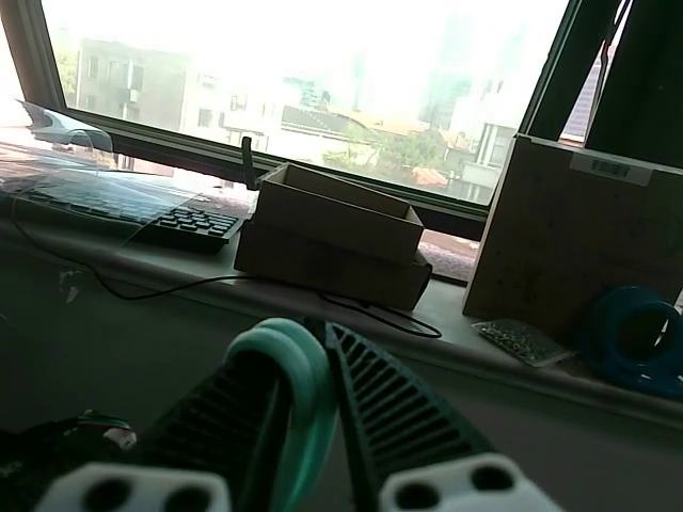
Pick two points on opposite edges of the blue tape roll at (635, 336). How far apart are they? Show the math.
Physical span ≈ 10.3 cm
Edges: (628, 286), (628, 387)
Span in pixels = 387 - 286 = 101 px
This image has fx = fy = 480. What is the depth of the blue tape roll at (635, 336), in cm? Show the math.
Depth = focal length · physical span / span in pixels = 480 · 10.3 / 101 = 49.0 cm
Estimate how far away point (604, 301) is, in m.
0.501
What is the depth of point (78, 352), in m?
0.527
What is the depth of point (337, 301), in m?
0.494
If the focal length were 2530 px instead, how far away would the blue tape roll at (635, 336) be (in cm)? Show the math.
Depth = focal length · physical span / span in pixels = 2530 · 10.3 / 101 = 258.0 cm
